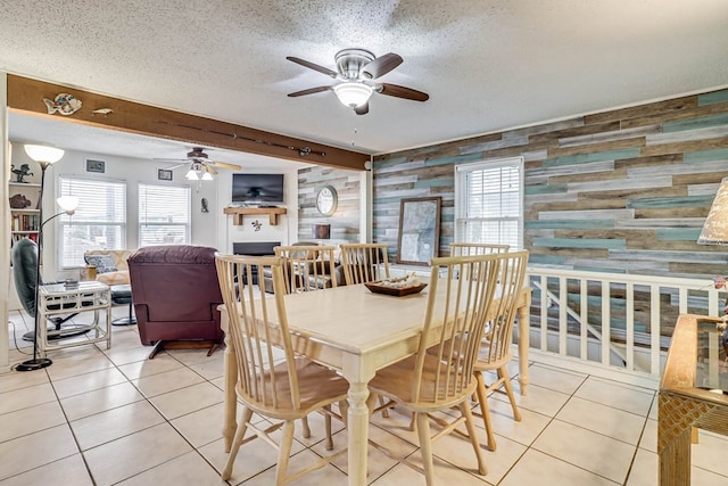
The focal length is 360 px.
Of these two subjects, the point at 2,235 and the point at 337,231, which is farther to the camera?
the point at 337,231

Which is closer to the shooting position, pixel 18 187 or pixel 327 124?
pixel 327 124

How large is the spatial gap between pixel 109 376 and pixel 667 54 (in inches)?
191

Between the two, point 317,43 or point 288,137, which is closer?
point 317,43

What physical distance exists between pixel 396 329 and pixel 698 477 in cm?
171

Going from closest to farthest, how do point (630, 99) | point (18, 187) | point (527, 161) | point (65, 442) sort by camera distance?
1. point (65, 442)
2. point (630, 99)
3. point (527, 161)
4. point (18, 187)

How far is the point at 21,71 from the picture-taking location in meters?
2.85

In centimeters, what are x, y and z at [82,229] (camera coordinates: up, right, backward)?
(23, -471, -599)

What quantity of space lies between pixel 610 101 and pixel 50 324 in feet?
22.3

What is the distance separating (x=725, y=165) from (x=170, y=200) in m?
7.92

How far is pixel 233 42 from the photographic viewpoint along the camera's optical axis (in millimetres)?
2389

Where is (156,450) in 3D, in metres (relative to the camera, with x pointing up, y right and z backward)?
(-1.12, -1.12, -1.93)

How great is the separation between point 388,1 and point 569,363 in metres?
3.17

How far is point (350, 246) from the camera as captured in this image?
285 cm

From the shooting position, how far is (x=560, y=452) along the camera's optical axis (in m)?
1.95

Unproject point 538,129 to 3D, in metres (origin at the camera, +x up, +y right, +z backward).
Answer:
(1.31, 2.01, -4.12)

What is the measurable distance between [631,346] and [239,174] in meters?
6.98

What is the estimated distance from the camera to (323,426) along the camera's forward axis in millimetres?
2230

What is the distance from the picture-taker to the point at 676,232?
10.9 feet

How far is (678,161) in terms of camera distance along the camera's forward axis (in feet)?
10.8

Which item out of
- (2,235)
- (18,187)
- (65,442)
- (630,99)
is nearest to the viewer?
(65,442)

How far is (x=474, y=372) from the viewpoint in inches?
77.7

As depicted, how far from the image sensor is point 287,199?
25.4ft
